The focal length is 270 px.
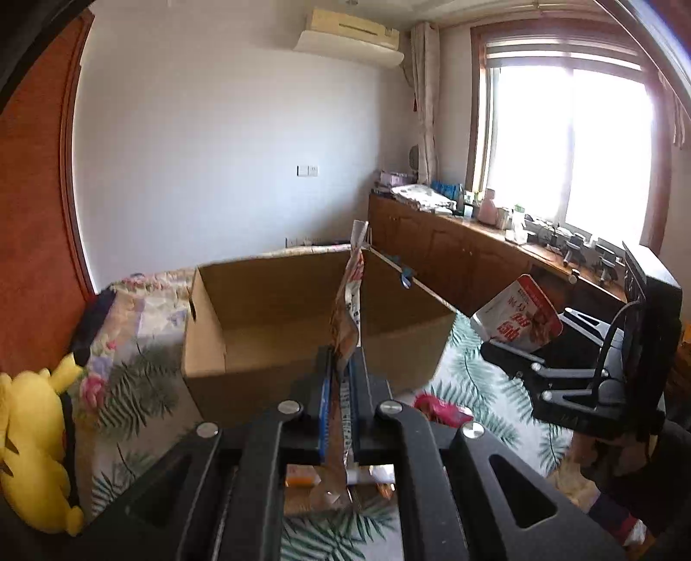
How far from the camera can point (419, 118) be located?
177.8 centimetres

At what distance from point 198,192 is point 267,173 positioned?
21.57 inches

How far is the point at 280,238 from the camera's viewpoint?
7.006 feet

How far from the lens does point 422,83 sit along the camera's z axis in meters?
1.62

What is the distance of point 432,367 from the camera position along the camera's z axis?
0.34 metres

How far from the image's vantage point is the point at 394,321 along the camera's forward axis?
42.7 centimetres

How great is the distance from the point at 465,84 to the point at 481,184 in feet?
2.75

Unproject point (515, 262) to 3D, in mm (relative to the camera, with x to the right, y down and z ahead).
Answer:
(882, -126, 1157)

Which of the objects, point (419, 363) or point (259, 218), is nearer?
point (419, 363)

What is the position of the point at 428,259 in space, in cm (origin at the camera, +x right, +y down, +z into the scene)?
(59.3, -19.2, 178.1)

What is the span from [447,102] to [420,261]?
4.503ft

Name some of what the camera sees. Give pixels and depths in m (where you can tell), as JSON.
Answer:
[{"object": "open cardboard box", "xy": [302, 319], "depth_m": 0.478}, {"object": "yellow plush toy", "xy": [34, 449]}, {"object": "silver snack pouch", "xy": [350, 297]}, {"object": "wooden cabinet", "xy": [453, 254], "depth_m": 1.565}]

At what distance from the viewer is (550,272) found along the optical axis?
3.326 feet

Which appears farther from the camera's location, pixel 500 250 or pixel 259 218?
pixel 259 218

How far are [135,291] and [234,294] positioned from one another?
35.00 inches

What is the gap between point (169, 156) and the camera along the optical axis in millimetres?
1425

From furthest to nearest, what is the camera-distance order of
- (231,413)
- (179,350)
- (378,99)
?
(378,99) > (179,350) > (231,413)

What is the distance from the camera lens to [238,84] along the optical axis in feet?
4.57
